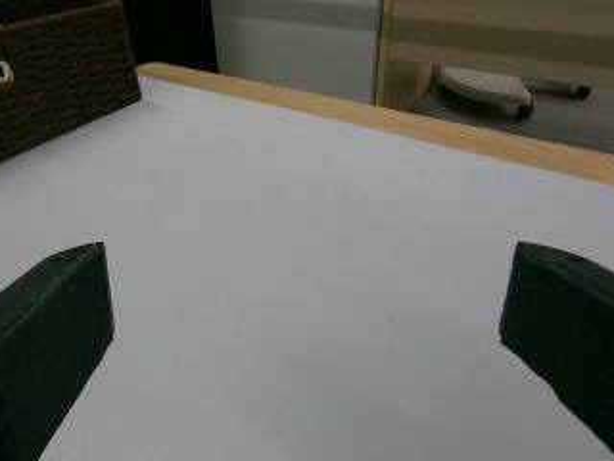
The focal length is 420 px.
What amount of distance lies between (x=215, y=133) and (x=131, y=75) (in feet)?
0.528

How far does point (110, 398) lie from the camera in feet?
0.712

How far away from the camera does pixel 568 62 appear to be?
124.0 centimetres

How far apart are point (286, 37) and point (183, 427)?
1.605m

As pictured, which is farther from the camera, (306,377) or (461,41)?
(461,41)

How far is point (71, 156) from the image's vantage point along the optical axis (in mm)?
422

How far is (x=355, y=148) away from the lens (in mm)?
417

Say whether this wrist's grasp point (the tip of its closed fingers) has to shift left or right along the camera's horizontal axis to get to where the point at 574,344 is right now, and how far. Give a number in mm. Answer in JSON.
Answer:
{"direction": "right", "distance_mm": 49}

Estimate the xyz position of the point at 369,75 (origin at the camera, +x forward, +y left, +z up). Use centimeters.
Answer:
(151.7, -21.9, 55.3)

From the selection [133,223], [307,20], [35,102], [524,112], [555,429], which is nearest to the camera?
[555,429]

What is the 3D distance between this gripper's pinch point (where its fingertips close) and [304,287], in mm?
169

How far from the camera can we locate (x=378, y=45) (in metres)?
1.453

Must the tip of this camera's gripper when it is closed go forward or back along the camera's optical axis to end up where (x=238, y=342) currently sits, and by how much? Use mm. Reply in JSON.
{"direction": "forward", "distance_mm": 132}

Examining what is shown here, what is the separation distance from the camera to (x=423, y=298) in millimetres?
270

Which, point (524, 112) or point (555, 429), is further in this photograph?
point (524, 112)

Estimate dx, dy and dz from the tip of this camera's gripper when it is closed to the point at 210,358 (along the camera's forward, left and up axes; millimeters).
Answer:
(124, 54, -67)

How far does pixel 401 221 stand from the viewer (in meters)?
0.330

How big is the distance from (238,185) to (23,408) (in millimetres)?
322

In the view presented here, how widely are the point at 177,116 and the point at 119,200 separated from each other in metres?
0.171

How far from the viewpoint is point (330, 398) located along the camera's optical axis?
21.9 centimetres

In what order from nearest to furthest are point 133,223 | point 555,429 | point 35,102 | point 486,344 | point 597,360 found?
point 597,360 → point 555,429 → point 486,344 → point 133,223 → point 35,102

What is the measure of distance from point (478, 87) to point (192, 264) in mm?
1783

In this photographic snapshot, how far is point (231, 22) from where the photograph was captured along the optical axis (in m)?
1.654

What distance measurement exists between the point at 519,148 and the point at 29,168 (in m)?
0.504

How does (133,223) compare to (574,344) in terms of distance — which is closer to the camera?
(574,344)

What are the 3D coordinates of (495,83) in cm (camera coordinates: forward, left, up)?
(178.6, -77.1, 60.4)

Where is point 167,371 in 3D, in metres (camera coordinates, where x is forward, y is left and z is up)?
(0.230, 0.079, -0.080)
